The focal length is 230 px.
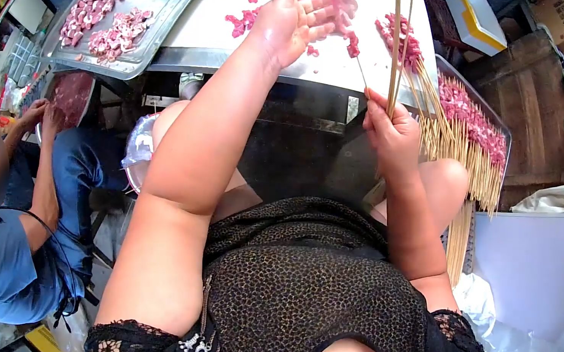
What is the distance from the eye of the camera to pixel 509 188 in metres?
0.607

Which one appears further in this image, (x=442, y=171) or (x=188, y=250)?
(x=442, y=171)

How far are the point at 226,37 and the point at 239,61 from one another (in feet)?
0.490

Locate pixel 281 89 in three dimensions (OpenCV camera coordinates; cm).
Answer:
(-0.4, -33.4, 85.9)

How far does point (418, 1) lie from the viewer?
364 mm

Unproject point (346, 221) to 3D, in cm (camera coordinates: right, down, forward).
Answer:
(11.5, 8.3, 40.4)

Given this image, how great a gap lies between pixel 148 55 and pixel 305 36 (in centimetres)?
24.0

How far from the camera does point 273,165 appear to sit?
2.964 ft

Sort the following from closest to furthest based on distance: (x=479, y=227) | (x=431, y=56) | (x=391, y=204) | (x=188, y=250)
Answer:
(x=188, y=250), (x=391, y=204), (x=431, y=56), (x=479, y=227)

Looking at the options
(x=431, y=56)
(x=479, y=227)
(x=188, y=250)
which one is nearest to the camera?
(x=188, y=250)

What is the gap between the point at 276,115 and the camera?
0.849 metres

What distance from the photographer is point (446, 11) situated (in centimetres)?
62.2

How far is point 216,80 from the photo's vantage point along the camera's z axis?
233mm

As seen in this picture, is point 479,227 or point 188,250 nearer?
point 188,250

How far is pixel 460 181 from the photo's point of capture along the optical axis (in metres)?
0.356

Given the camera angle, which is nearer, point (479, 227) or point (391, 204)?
point (391, 204)

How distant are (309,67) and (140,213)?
12.24 inches

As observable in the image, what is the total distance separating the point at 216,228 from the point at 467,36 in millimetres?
1038

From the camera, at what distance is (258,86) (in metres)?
0.248

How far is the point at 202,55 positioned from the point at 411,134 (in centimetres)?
33.8

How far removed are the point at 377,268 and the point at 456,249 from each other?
0.629 metres

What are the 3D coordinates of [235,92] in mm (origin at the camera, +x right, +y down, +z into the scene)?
(-51, -88, 235)

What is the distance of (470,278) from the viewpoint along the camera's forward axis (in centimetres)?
59.8
